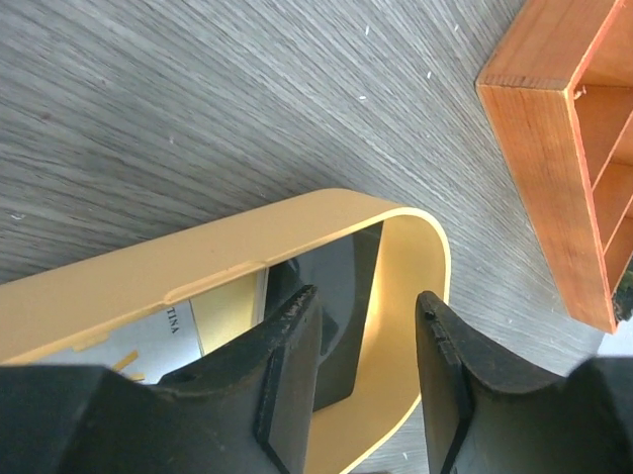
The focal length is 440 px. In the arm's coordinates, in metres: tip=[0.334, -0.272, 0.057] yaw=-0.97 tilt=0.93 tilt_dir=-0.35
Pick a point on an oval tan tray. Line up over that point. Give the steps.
Oval tan tray: pixel (14, 322)
Spot straight below the gripper: (325, 279)
Gap right in the picture ≈ -0.089 m
Gap up in the picture ≈ 0.024 m (measured parallel to the ground, though from here the point appears below the landing spot)
Picture right, in the arm's axes = (cos(yaw), sin(yaw)) = (cos(-0.97), sin(-0.97)) = (0.565, -0.825)
Picture up, in the arm's axes = (-sin(yaw), cos(yaw)) = (0.825, 0.565)
Move = gap right × picture right + gap up × picture up = -0.089 × (0.565, -0.825) + 0.024 × (0.825, 0.565) = (-0.030, 0.087) m
New position = tip + move = (0.334, -0.272) + (-0.030, 0.087) = (0.304, -0.185) m
Length of the move = √((-0.030)² + 0.087²) = 0.092 m
Lined up to begin with (within 0.02 m)? 0.092 ≥ 0.02, so no
